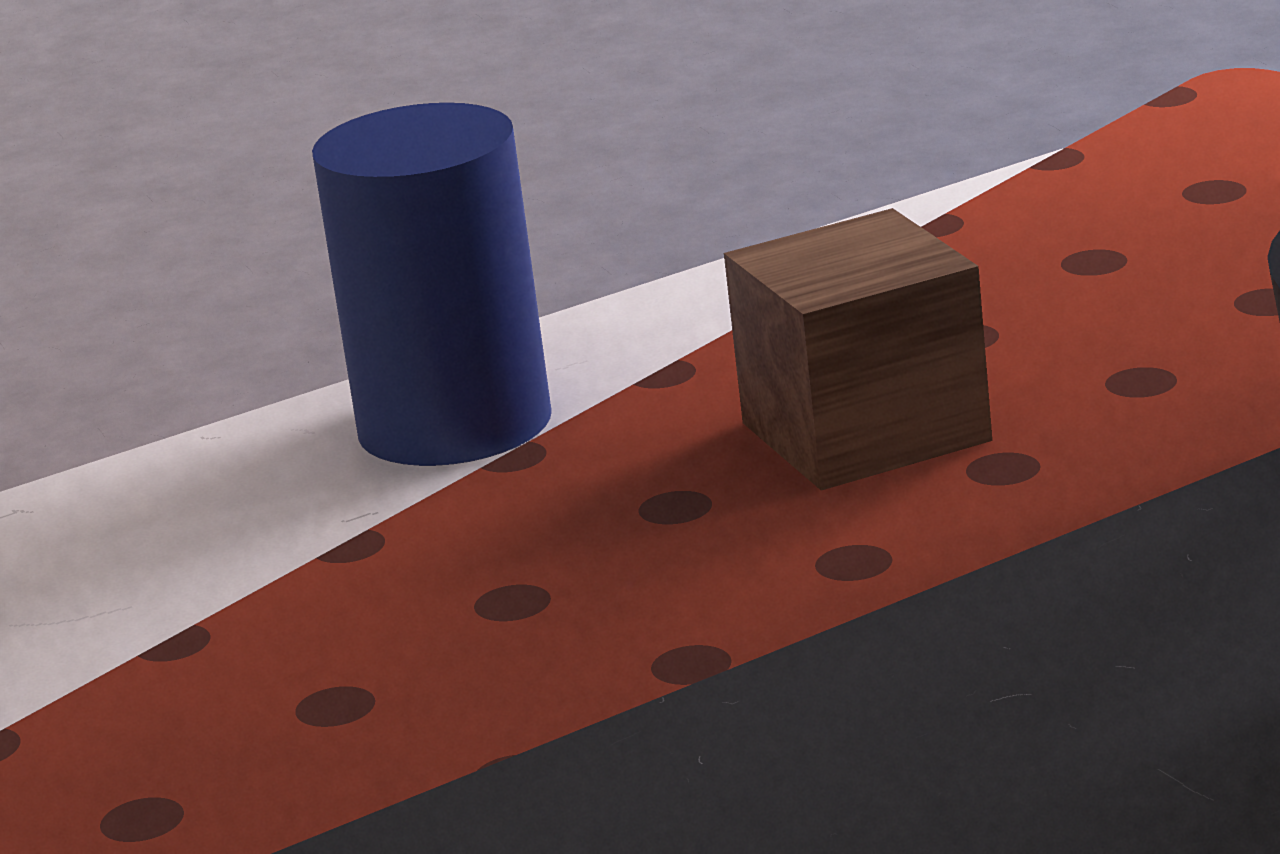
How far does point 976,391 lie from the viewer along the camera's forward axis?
80.9 centimetres

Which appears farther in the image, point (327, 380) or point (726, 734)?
point (327, 380)

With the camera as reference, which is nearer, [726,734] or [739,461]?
[726,734]

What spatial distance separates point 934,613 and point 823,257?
4.49 inches

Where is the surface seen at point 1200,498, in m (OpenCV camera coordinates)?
(0.116, 0.015, 0.760)

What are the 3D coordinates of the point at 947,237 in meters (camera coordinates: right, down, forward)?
(0.078, -0.048, 0.925)

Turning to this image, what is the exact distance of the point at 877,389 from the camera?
0.799 metres

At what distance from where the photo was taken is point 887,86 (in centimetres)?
367.4

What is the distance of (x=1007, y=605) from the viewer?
727 mm

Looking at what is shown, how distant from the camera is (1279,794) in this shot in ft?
2.139

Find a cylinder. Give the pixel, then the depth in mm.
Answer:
[433, 282], 820 mm

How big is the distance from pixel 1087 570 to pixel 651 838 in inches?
4.87

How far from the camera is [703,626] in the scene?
0.752 m

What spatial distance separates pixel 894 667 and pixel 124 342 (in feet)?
8.659

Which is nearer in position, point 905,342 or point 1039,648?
point 1039,648

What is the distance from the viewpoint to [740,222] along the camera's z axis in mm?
3389

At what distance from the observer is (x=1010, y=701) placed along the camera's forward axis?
693mm

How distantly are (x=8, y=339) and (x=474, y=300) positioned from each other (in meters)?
2.566
